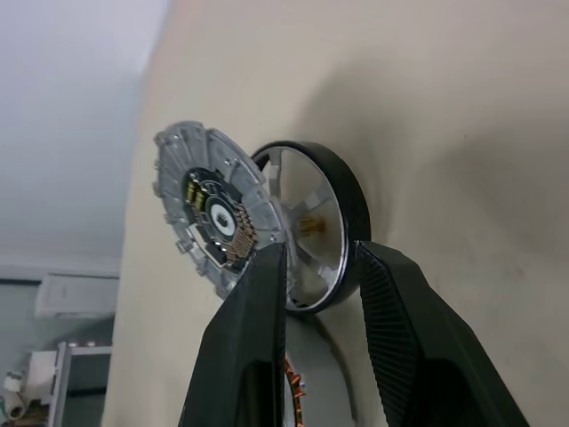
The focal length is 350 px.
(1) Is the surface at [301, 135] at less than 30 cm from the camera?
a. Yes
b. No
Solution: a.
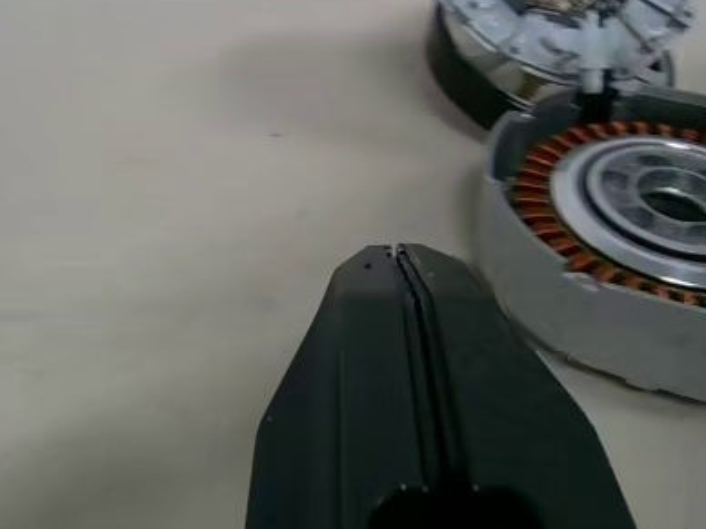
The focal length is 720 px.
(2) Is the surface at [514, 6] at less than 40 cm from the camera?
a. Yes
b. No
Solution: a.
